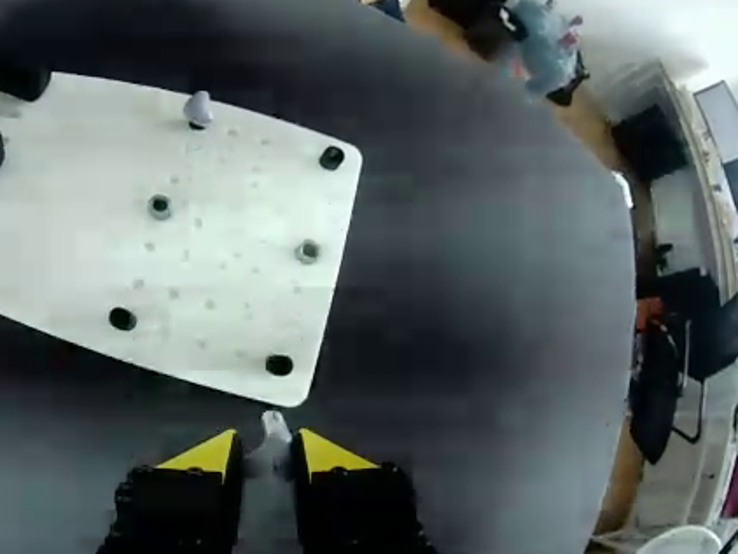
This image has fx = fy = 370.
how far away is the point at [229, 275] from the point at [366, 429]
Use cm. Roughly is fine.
11 centimetres
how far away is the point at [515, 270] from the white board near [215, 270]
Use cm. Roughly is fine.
22 centimetres
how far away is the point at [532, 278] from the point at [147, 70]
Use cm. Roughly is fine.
32 centimetres
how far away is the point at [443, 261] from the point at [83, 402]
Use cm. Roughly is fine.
23 centimetres
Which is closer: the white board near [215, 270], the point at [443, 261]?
The white board near [215, 270]
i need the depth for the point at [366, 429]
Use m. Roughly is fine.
0.20 metres
